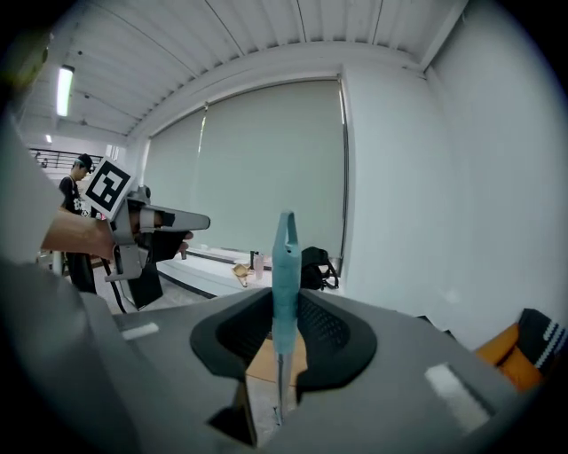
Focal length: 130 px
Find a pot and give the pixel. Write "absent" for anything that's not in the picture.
absent

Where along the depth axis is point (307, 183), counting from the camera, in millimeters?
1178 millimeters

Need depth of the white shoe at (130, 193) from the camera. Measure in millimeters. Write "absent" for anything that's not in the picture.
absent

